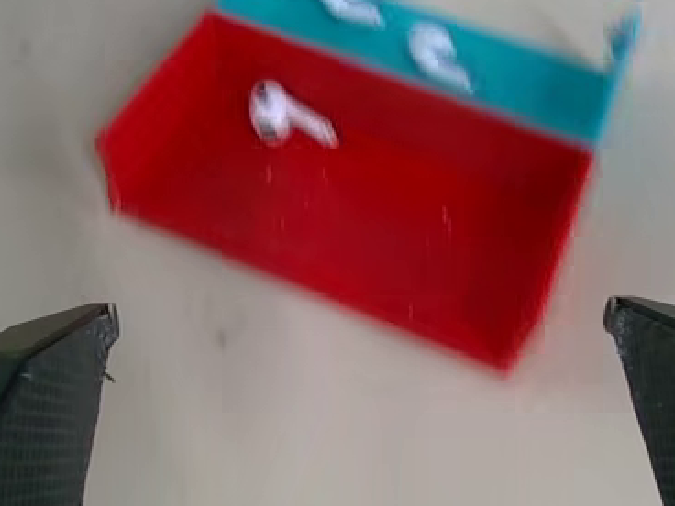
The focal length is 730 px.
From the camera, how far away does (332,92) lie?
11.03 inches

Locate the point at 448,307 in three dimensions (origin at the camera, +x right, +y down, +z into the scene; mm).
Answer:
(38, 19, 253)

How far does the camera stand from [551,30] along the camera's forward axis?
0.335 meters

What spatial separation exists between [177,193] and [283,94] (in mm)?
57

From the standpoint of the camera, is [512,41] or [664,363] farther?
[512,41]

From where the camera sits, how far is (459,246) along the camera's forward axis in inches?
10.49

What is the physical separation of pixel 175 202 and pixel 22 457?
0.669ft

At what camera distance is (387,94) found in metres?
0.270

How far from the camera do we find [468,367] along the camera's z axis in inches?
9.69

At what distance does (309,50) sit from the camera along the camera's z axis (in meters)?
0.270

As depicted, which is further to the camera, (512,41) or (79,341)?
(512,41)

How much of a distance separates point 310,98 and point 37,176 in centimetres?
11.2

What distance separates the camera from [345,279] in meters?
0.260

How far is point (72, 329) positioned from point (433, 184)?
0.209 m

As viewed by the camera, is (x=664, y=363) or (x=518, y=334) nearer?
(x=664, y=363)

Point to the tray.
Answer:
[486,323]

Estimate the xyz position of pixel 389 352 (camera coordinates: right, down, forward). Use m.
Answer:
(0.018, 0.035, 0.251)

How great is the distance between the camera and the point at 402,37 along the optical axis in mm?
323
